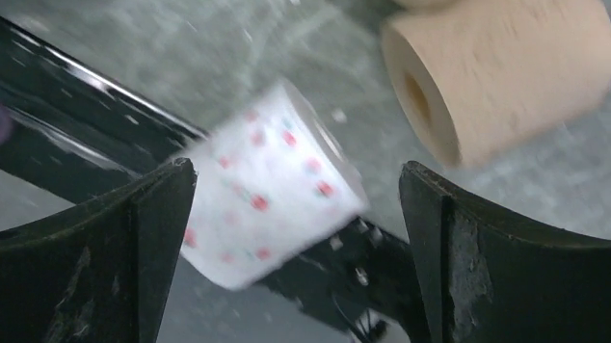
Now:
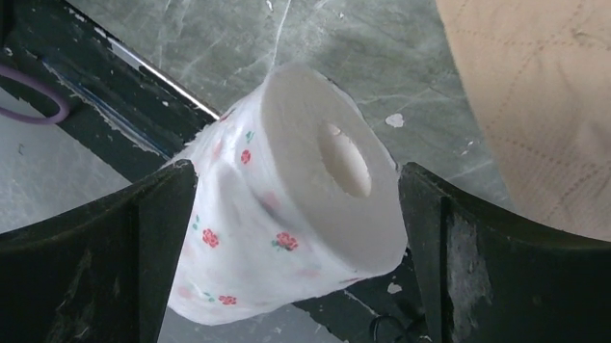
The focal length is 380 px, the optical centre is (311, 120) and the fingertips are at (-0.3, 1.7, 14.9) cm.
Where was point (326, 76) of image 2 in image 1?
[296, 87]
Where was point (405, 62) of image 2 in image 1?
[347, 77]
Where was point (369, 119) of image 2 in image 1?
[322, 118]
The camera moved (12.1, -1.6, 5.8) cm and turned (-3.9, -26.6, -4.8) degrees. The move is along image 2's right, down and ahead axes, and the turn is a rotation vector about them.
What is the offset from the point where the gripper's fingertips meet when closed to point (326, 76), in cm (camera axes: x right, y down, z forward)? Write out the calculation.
Match in image 1: (296, 87)
Lens distortion: small
With the camera's turn undone = (296, 87) rotated by (3.9, 26.6, 4.8) degrees = (488, 62)
Disparity in x = 488 − 326 = 162 px
Pixels from centre = 488 − 311 = 177 px
Depth = (focal length × move right − pixels from centre × move ahead) / disparity = (380 × 12.1 − 177 × 5.8) / 162 = (4598 − 1026.6) / 162 = 3571.4 / 162 = 22.0 cm
Right of the camera = (x − centre x) × depth / focal length = (326 − 311) × 22.0 / 380 = 0.9 cm
Down from the camera = (y − centre y) × depth / focal length = (76 − 120) × 22.0 / 380 = -2.5 cm
From the fingertips = (right, down, depth) − fingertips = (0.9, -2.5, 22.0) − (-0.3, 1.7, 14.9) = (1.2, -4.2, 7.1) cm
Between the fingers? no
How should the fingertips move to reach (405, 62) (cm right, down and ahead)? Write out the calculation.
Match in image 1: (347, 77)
Lens distortion: small
With the camera's turn undone = (347, 77) rotated by (3.9, 26.6, 4.8) degrees = (556, 52)
Disparity in x = 556 − 405 = 151 px
Pixels from centre = 556 − 311 = 245 px
Depth = (focal length × move right − pixels from centre × move ahead) / disparity = (380 × 12.1 − 245 × 5.8) / 151 = (4598 − 1421) / 151 = 3177 / 151 = 21.0 cm
Right of the camera = (x − centre x) × depth / focal length = (405 − 311) × 21.0 / 380 = 5.2 cm
Down from the camera = (y − centre y) × depth / focal length = (62 − 120) × 21.0 / 380 = -3.2 cm
From the fingertips = (right, down, depth) − fingertips = (5.2, -3.2, 21.0) − (-0.3, 1.7, 14.9) = (5.5, -4.9, 6.1) cm
Between the fingers? no
